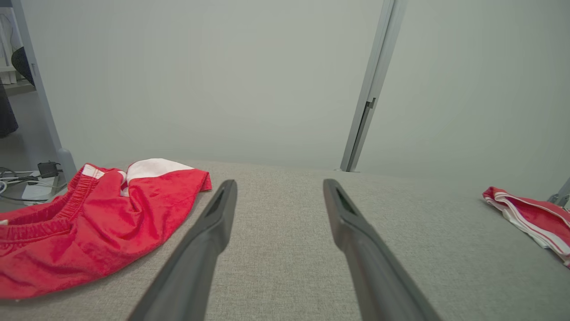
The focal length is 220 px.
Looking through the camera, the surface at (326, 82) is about 66.7 centimetres away.
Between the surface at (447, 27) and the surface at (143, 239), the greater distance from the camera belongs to the surface at (447, 27).
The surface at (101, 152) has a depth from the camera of 72.2 centimetres.
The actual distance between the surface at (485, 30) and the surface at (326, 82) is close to 50.0 centimetres.
